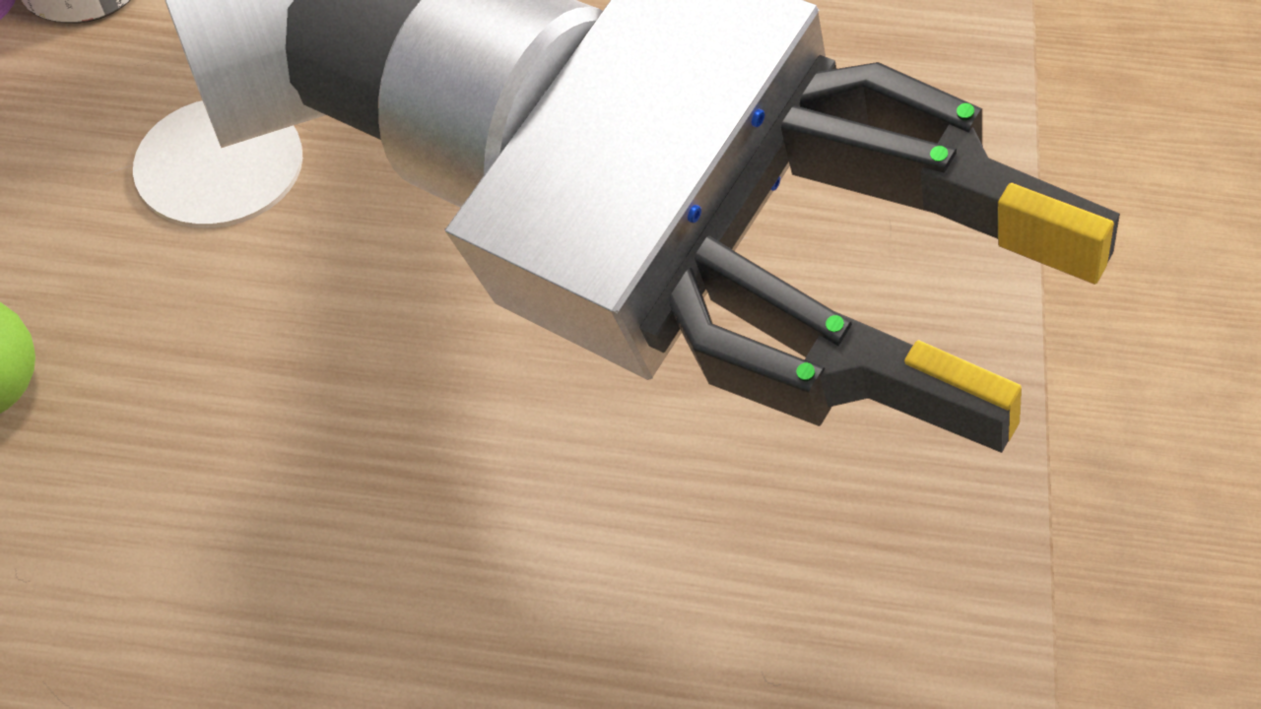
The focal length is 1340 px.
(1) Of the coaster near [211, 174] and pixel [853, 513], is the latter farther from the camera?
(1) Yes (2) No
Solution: (2)
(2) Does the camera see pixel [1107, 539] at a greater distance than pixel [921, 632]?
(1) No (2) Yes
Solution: (2)
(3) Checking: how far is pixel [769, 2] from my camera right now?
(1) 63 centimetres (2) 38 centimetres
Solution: (2)
